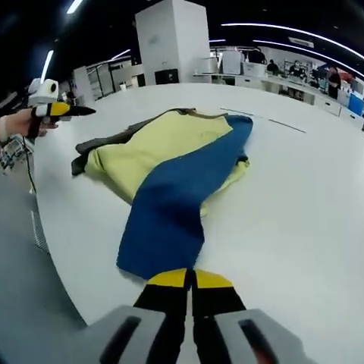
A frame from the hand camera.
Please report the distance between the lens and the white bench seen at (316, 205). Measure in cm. About 15.4 cm from the camera.
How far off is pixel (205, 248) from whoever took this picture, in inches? The depth is 5.7 in.
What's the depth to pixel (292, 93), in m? The camera is 3.152 m from pixel (292, 93).
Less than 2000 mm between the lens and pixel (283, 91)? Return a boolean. False
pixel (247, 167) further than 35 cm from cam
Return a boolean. False
